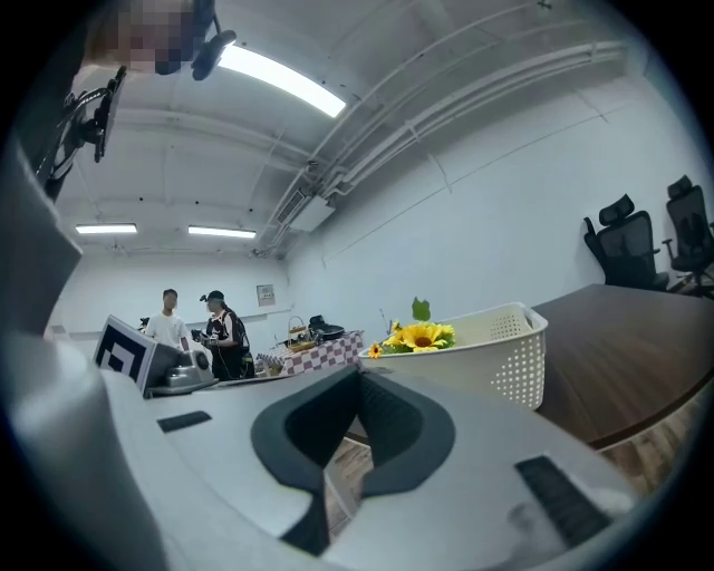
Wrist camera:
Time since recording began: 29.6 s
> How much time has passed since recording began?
29.6 seconds
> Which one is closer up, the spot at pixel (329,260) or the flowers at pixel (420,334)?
the flowers at pixel (420,334)
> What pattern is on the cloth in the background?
It has a checkered pattern.
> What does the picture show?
A fisheye view past a gripper of a white-walled room with a basket and yellow flowers by a dark table, office chairs to the right and two people in the background.
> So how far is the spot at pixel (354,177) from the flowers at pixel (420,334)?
~2.39 metres
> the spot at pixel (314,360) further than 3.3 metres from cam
nope
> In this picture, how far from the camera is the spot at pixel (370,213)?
~2.54 metres
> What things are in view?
Gripper, basket, flowers, tables, office chairs, two people, ceiling lights
